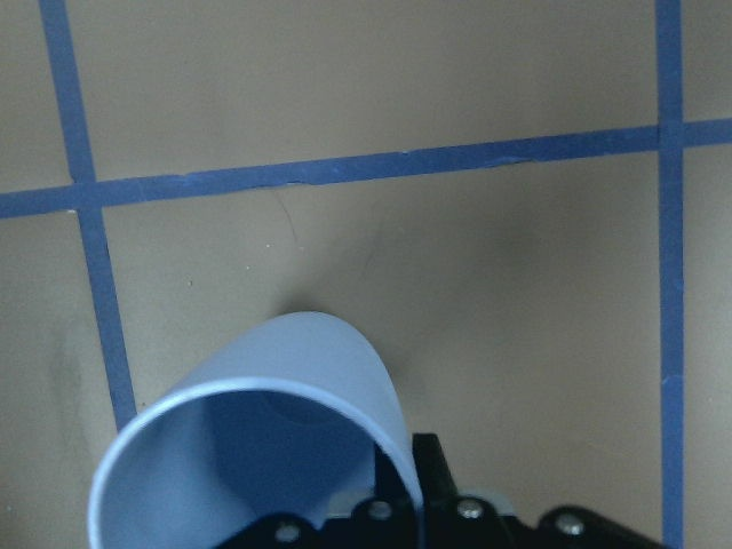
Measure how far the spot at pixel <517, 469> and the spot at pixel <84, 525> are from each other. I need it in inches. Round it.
Roughly 8 in
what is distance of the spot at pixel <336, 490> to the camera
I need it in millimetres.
Roughly 176 mm
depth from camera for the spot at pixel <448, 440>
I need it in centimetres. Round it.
Roughly 23 cm
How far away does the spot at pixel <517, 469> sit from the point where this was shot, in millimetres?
Roughly 233 mm
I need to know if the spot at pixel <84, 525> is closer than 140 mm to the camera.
No
